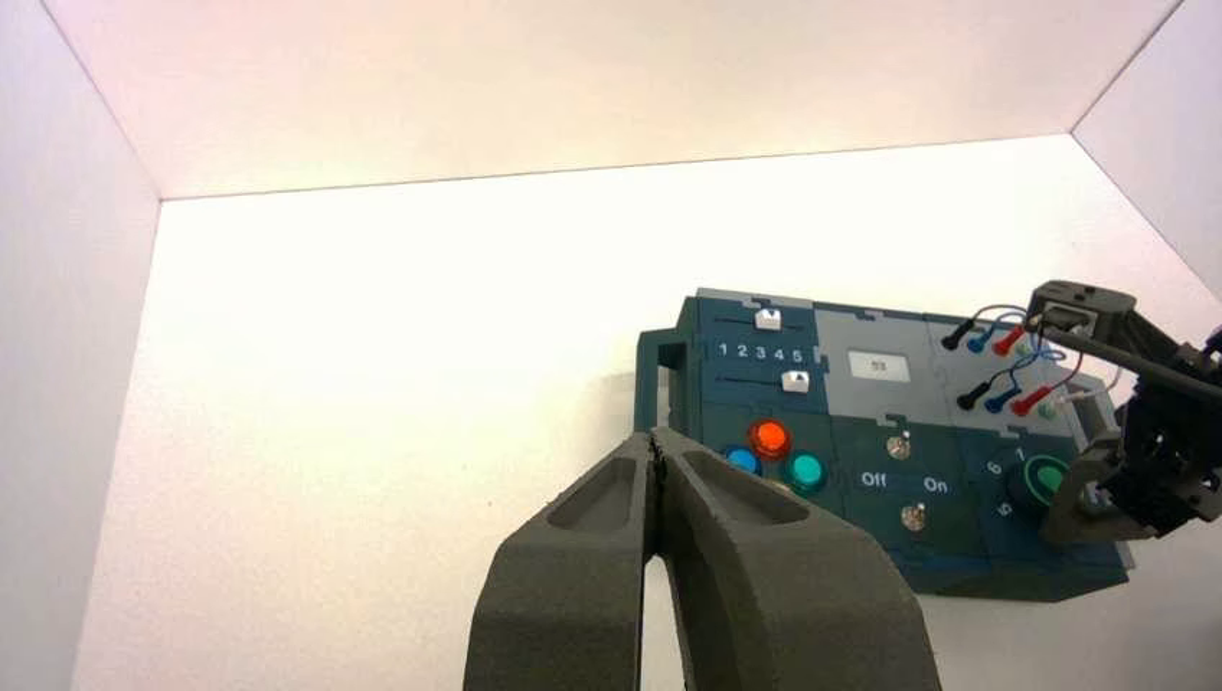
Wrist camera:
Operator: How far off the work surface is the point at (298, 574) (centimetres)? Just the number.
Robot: 0.0
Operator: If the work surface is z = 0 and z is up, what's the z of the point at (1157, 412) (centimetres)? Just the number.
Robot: 22.0
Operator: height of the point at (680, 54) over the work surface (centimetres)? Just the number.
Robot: 13.7
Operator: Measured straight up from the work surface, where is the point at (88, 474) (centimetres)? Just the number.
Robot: 2.6
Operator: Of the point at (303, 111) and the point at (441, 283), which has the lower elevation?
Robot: point at (441, 283)
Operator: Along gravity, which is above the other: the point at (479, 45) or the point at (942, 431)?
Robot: point at (479, 45)
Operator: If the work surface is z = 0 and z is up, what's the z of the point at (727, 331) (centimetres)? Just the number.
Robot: 8.7
